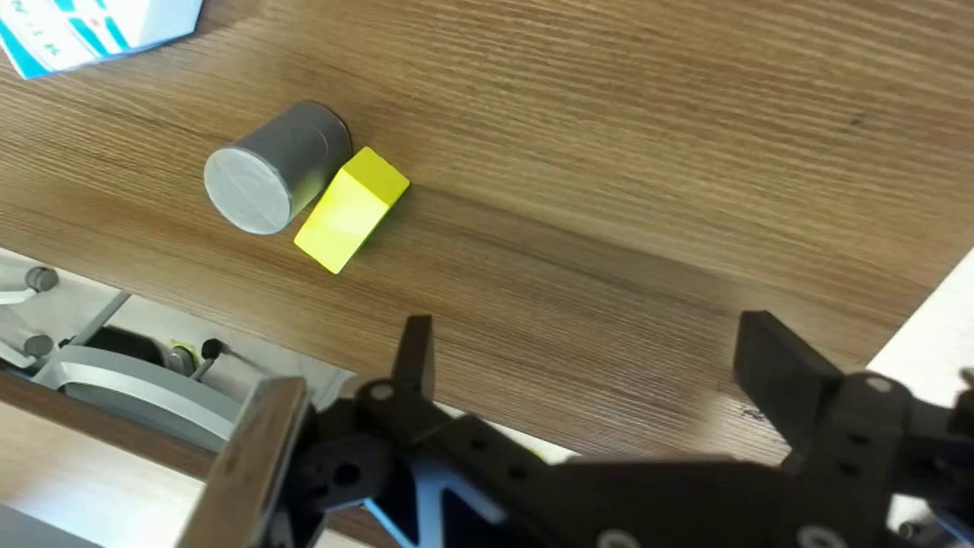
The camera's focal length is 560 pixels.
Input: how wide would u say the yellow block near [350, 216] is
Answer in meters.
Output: I'd say 0.030 meters.
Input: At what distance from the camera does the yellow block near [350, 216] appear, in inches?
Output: 10.7 inches, roughly.
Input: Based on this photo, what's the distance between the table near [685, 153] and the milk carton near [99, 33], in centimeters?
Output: 26.0 centimeters
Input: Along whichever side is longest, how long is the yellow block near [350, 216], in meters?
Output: About 0.064 meters, I think.
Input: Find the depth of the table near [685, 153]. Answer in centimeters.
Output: About 24.3 centimeters from the camera.
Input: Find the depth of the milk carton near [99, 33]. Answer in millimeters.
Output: That's 243 millimeters.
